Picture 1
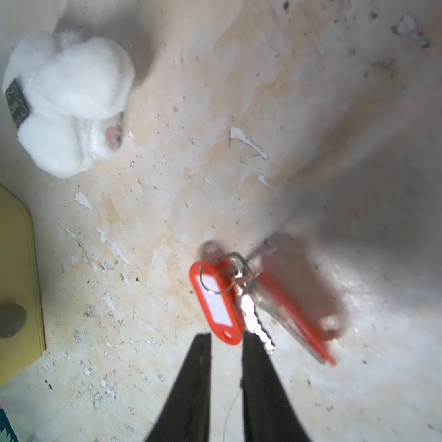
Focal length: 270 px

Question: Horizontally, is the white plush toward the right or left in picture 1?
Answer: left

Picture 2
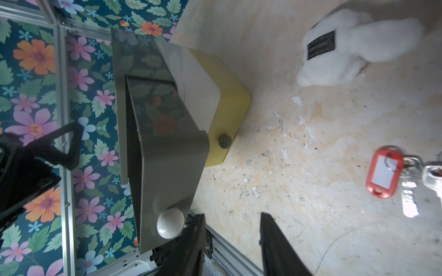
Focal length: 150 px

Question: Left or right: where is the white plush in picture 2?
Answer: right

